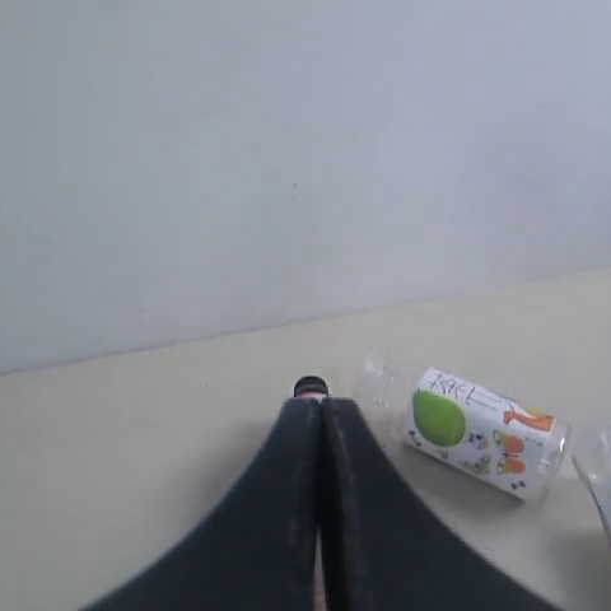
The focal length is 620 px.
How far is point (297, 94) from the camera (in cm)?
57.5
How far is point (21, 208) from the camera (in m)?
0.513
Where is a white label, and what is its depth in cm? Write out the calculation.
Position in the image: (465, 425)
Endpoints: (463, 468), (493, 394)
Span in pixels = √((493 − 463)² + (468 − 394)²) = 80 px
Real span ≈ 6.6 cm
Distance from the camera = focal length × real span ÷ span in pixels = 620 × 6.6 ÷ 80 = 51.1 cm
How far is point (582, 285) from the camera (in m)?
0.897
